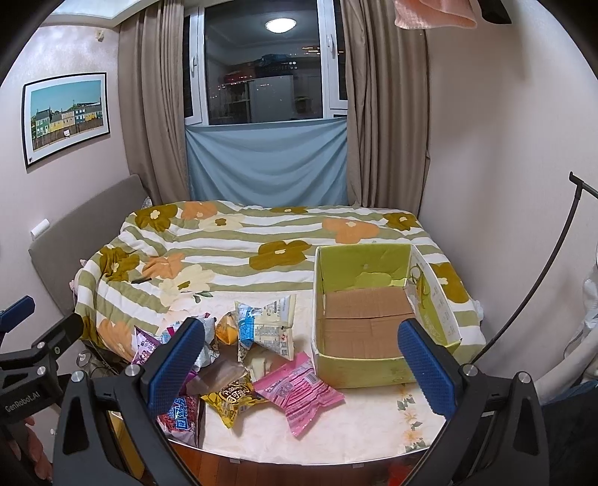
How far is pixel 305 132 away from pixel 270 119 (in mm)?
280

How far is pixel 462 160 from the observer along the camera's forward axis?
2.960ft

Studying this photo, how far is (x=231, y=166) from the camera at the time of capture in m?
1.583

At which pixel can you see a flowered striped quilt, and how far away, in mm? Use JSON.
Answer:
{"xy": [239, 243], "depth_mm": 1127}

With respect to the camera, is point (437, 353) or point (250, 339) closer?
point (437, 353)

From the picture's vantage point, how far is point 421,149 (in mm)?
1254

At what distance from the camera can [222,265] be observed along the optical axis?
39.73 inches

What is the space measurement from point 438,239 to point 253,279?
110.6 cm

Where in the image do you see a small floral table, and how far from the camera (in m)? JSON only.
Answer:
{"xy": [373, 429], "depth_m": 0.292}

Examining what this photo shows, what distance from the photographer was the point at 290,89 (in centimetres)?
130.4

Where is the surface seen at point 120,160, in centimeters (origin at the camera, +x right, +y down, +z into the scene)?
(-136.1, -71.7, 123.0)

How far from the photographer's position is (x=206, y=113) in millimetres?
1357

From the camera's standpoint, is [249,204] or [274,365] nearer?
[274,365]

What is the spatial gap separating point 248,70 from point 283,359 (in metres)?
1.763

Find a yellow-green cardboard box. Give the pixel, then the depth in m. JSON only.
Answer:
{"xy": [358, 368], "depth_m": 0.309}

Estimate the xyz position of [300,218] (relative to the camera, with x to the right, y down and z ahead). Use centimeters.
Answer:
(0.1, -20.4, 127.3)

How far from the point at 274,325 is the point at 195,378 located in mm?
181

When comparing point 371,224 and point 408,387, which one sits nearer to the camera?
point 408,387

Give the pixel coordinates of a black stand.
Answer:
[553,258]

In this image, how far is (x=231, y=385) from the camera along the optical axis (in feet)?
1.111

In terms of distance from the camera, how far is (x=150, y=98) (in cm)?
104.7
